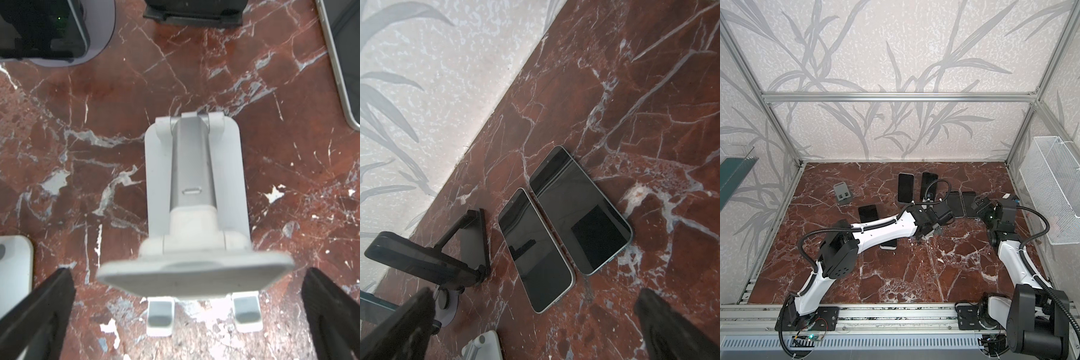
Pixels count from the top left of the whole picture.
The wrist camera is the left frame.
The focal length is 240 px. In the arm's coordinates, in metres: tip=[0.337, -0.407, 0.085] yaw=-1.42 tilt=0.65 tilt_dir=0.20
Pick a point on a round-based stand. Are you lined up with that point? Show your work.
Round-based stand: at (97, 0)
Spot straight below the gripper: (189, 246)
Error right in the picture: about -0.073 m
Error up in the picture: about 0.176 m
Picture right, in the arm's axes = (cos(yaw), sin(yaw)) = (cos(-1.42), sin(-1.42)) = (0.150, -0.989)
Picture up, in the arm's axes = (-sin(yaw), cos(yaw)) = (0.989, 0.150)
Move = error right * picture right + error up * picture up = -0.073 * (0.150, -0.989) + 0.176 * (0.989, 0.150) = (0.163, 0.099) m
New position = tip + move = (0.337, -0.407) + (0.163, 0.099) = (0.500, -0.308) m
Length of the move = sqrt(0.163^2 + 0.099^2) = 0.191 m
Lined up (within 0.02 m)? 0.191 >= 0.02, so no
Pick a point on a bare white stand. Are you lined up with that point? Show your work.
Bare white stand: at (195, 169)
Spot straight below the gripper: (189, 246)
Error right in the picture: about 0.004 m
Error up in the picture: about 0.045 m
Picture right, in the arm's axes = (cos(yaw), sin(yaw)) = (cos(-1.42), sin(-1.42)) = (0.150, -0.989)
Picture up, in the arm's axes = (-sin(yaw), cos(yaw)) = (0.989, 0.150)
Move = error right * picture right + error up * picture up = 0.004 * (0.150, -0.989) + 0.045 * (0.989, 0.150) = (0.045, 0.003) m
New position = tip + move = (0.337, -0.407) + (0.045, 0.003) = (0.382, -0.404) m
Length of the move = sqrt(0.045^2 + 0.003^2) = 0.045 m
Lined up (within 0.02 m)? 0.045 >= 0.02, so no
